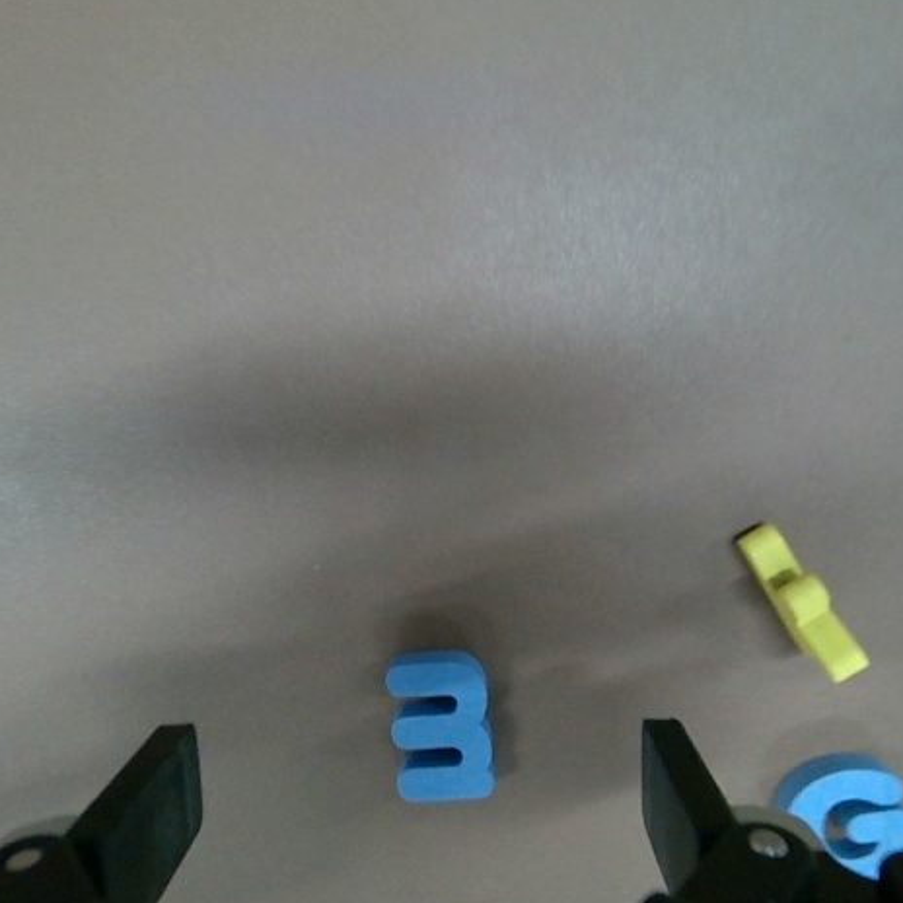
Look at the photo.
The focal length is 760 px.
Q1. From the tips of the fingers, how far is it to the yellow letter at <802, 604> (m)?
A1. 0.088

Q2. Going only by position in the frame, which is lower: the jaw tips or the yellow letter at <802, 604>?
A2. the jaw tips

